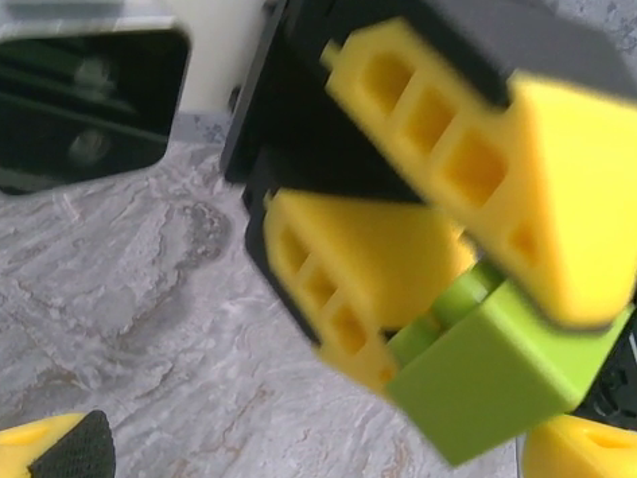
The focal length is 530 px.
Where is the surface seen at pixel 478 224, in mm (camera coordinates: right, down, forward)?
(26, -2, 86)

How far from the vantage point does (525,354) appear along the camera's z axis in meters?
0.077

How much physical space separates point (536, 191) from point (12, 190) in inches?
3.92

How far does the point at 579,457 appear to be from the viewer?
75 millimetres

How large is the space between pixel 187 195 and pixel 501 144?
0.574 metres

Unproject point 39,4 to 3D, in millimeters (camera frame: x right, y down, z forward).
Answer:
(-50, -42, 93)

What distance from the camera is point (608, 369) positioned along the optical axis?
0.419m

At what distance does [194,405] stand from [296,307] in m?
0.305

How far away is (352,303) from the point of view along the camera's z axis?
0.114 m

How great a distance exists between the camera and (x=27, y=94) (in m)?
0.095

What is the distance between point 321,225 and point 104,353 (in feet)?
1.236

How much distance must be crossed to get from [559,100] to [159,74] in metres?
0.078

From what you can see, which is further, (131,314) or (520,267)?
(131,314)

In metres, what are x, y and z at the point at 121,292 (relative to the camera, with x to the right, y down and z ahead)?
(-0.186, 0.051, 0.494)

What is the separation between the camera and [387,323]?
0.355ft

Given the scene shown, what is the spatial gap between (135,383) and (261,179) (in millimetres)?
337

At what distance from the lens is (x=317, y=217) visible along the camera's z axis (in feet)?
0.402

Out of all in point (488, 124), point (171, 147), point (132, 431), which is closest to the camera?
point (488, 124)

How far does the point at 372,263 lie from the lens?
0.119 metres

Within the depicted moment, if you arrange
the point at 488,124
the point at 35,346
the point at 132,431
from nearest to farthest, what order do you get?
1. the point at 488,124
2. the point at 132,431
3. the point at 35,346

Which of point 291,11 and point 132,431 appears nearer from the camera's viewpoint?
point 291,11

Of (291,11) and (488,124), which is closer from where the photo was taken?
(488,124)

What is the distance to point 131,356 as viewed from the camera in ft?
1.429
